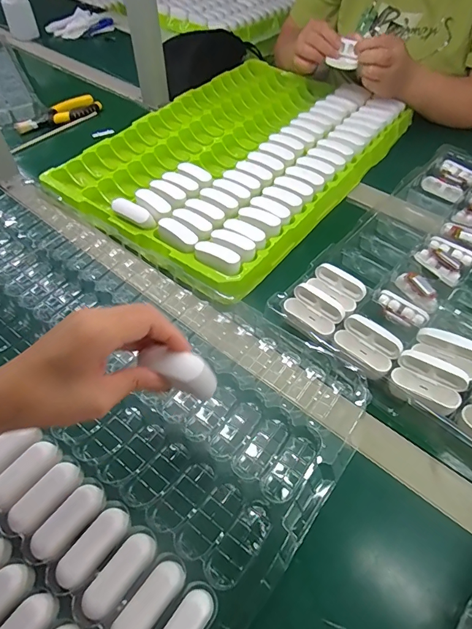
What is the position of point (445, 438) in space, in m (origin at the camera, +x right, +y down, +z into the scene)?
(0.209, 0.124, 0.394)

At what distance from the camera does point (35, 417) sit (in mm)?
249

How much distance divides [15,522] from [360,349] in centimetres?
36.4

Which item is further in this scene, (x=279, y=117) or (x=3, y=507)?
(x=279, y=117)

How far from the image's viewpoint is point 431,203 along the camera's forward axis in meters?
0.605

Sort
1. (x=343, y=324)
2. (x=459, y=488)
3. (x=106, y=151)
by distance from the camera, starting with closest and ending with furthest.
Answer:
(x=459, y=488)
(x=343, y=324)
(x=106, y=151)

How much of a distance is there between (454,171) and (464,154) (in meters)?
0.029

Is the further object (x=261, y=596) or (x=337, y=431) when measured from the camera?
(x=337, y=431)

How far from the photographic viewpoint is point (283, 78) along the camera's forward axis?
835 mm

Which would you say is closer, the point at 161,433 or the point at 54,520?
the point at 54,520

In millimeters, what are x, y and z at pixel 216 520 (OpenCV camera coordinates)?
(-17, 178, 342)

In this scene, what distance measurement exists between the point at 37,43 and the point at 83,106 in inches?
15.92

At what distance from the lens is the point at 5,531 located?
319 mm

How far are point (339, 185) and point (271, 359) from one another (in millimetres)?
325

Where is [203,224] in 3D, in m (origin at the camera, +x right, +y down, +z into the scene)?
(-0.045, -0.123, 0.542)

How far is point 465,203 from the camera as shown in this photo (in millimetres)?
588

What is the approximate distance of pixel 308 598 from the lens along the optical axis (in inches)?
12.27

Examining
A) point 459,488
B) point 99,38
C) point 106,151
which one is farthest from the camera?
point 99,38

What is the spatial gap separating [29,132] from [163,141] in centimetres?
27.7

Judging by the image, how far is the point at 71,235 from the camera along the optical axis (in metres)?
0.568

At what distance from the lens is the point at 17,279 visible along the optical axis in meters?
0.515

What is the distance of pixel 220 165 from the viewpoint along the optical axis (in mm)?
687

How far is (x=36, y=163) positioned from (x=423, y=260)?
72.1 cm
